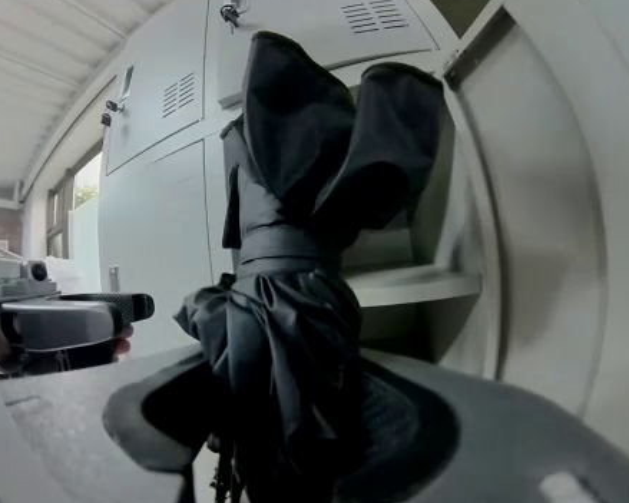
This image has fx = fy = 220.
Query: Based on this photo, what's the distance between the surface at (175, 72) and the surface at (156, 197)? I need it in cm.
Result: My estimate is 22.0 cm.
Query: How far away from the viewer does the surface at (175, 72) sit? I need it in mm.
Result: It's roughly 240 mm from the lens.
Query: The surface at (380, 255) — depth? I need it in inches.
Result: It's 22.8 in away.
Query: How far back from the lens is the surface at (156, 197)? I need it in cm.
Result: Approximately 24.6 cm.
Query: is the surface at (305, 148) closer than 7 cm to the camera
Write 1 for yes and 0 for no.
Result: 0
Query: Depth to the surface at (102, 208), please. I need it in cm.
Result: Depth: 28.2 cm.
